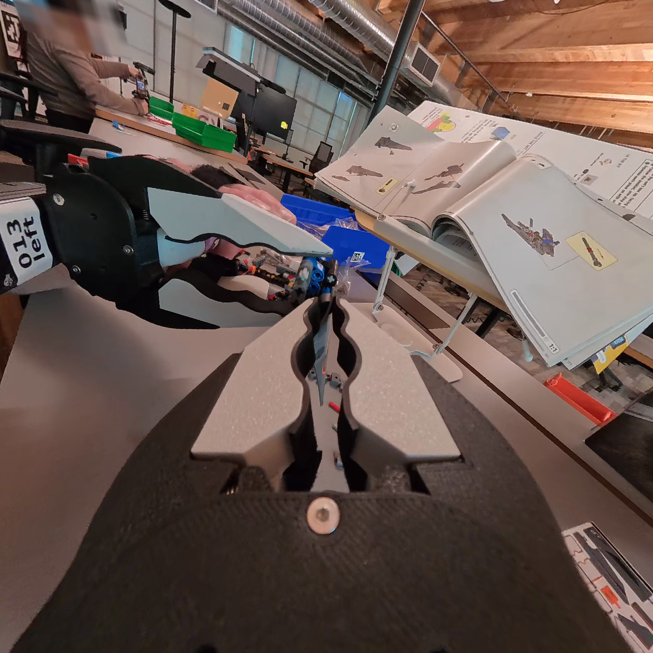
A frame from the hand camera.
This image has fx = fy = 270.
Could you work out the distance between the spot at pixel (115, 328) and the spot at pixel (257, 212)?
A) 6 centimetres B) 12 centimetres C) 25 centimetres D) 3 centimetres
C
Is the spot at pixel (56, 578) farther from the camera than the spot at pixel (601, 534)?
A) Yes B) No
B
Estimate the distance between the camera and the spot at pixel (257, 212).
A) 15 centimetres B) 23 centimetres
A
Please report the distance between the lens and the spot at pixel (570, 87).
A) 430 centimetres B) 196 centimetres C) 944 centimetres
A
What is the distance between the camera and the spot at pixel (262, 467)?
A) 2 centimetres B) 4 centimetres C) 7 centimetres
C
